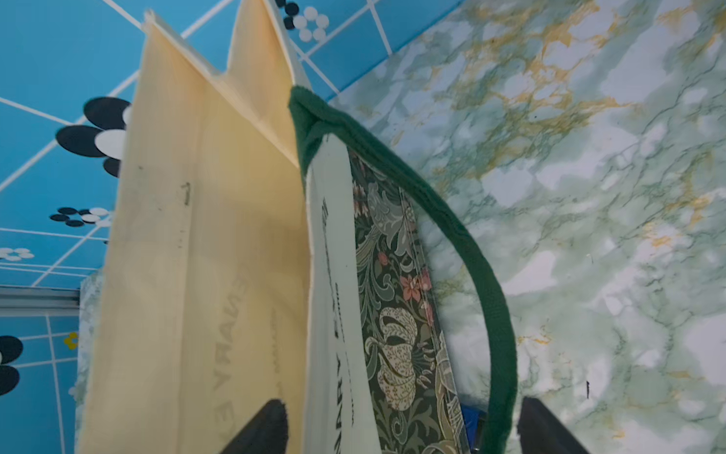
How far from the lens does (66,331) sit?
0.72 metres

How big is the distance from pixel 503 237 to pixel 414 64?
0.23 meters

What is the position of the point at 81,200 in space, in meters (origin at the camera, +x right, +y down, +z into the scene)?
(-0.410, -0.036, 0.524)

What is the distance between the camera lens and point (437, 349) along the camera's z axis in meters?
0.28

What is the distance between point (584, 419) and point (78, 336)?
2.956 ft

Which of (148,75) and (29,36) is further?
(29,36)

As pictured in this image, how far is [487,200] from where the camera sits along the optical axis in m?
0.32

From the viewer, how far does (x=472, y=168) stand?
0.34 meters

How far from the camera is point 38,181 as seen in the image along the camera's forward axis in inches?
18.75

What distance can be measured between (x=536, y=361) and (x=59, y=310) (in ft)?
2.90

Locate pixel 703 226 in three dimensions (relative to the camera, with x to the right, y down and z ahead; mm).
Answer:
(268, 0, 233)

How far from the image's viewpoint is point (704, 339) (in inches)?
8.66

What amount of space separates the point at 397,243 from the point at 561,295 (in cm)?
14.9

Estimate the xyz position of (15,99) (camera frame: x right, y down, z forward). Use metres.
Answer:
(-0.357, -0.122, 0.377)

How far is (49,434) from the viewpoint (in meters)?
0.65

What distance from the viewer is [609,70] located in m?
0.29

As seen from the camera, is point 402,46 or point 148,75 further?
point 402,46

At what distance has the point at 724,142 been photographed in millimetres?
237

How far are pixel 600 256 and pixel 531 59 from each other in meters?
0.20

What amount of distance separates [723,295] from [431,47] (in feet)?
1.18

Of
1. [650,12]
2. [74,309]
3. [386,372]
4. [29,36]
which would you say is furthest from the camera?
[74,309]

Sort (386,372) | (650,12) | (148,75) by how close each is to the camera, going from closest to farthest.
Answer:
(148,75) → (386,372) → (650,12)

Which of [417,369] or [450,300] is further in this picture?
[450,300]
